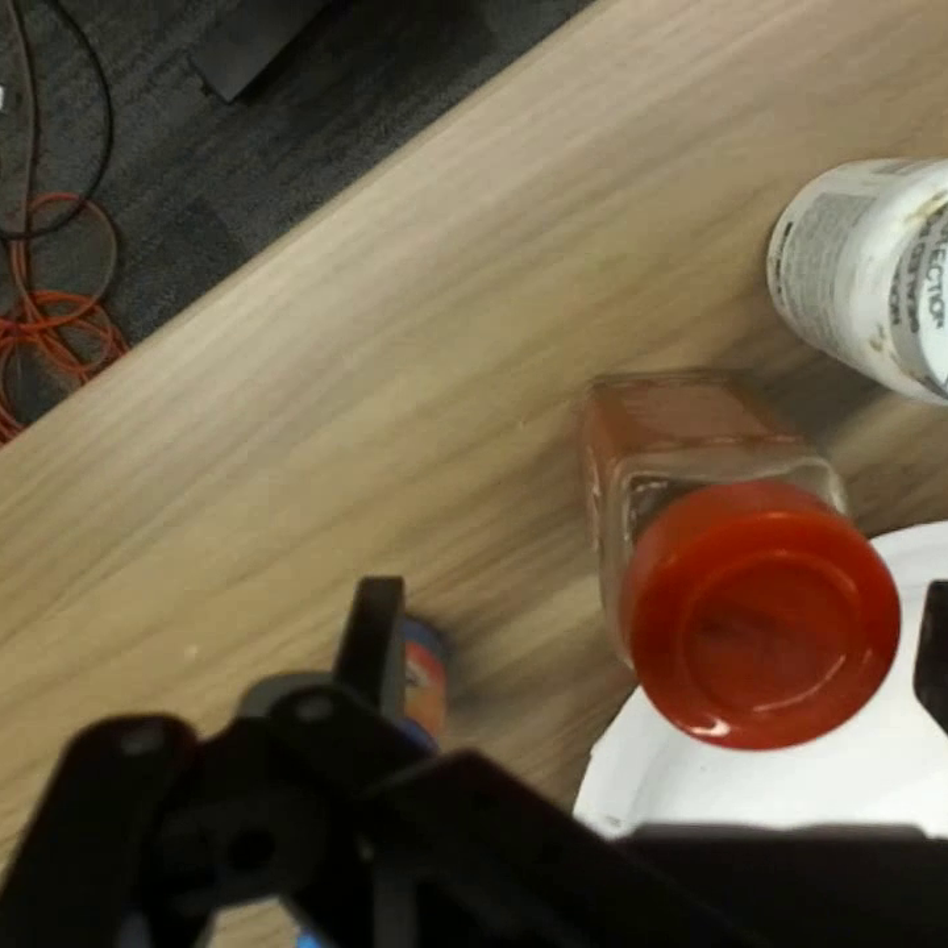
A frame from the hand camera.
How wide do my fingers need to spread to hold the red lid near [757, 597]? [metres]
Approximately 0.044 metres.
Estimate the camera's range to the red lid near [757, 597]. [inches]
Roughly 6.0 inches from the viewpoint.
